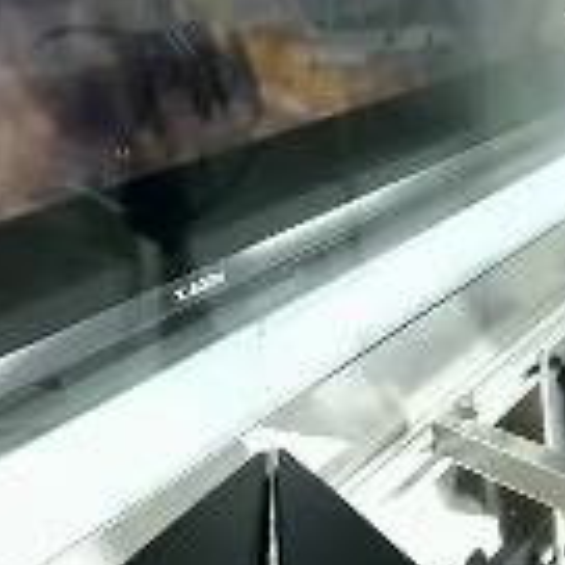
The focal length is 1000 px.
Tell me how far into the scene the point at (259, 51) sits, measured from the camera. -> 40.7 cm
Tell me how far into the scene the point at (301, 114) sits, measured from the camera. -> 43.2 cm
Tell me how far into the scene the point at (471, 105) sits, measured from the camera. -> 55.6 cm
Tell me how far into the scene the point at (193, 110) sits, measured from the camera. -> 37.8 cm
Tell me how far into the scene the point at (6, 446) sits, measured from the camera. -> 31.5 cm
Tell me how far into the scene the point at (243, 130) sits, measured from the camera. -> 40.2 cm
From the camera, how far is the point at (22, 110)? -> 31.5 cm
